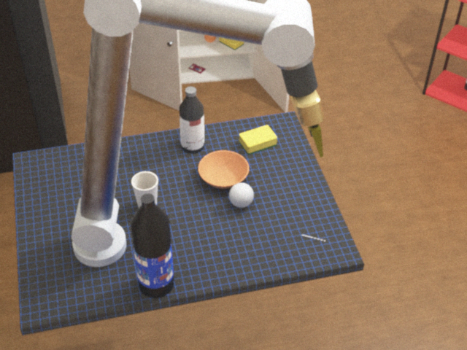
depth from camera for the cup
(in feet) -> ~6.5 feet
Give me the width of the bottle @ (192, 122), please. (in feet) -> ~0.2 feet
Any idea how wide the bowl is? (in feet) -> ~0.5 feet
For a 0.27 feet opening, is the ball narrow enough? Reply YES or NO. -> YES
